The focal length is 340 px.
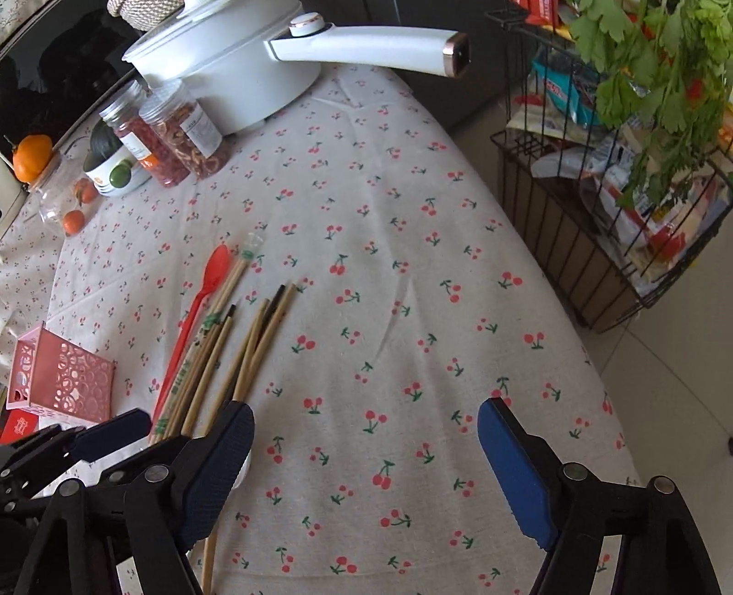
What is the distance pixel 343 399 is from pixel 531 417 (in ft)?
0.391

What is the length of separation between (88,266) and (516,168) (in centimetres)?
60.8

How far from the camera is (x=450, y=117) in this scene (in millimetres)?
664

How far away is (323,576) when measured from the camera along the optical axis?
0.542 feet

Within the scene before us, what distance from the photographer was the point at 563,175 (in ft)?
1.080

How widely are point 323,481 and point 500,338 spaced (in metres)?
0.144

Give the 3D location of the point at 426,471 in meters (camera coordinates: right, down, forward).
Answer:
(0.034, 0.096, 0.182)

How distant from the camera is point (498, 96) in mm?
714

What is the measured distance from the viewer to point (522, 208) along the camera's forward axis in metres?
0.451

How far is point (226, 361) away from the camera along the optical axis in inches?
9.90

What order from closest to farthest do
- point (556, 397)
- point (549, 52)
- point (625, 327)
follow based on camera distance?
point (556, 397) < point (549, 52) < point (625, 327)

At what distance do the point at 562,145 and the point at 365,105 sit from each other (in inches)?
8.84

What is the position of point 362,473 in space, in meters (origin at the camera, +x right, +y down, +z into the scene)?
(-0.004, 0.102, 0.193)

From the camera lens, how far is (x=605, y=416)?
16.9 centimetres

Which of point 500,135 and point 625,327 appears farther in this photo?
point 625,327

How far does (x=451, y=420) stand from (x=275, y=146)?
0.333m

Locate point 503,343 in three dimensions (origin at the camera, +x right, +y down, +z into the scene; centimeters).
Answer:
(8.5, 2.2, 20.4)

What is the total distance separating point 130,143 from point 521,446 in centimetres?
44.8

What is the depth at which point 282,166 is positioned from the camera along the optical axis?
328mm

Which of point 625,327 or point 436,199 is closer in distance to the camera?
point 436,199

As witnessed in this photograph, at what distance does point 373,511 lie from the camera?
0.589ft

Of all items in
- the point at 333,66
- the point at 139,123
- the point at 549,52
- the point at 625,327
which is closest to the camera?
the point at 549,52
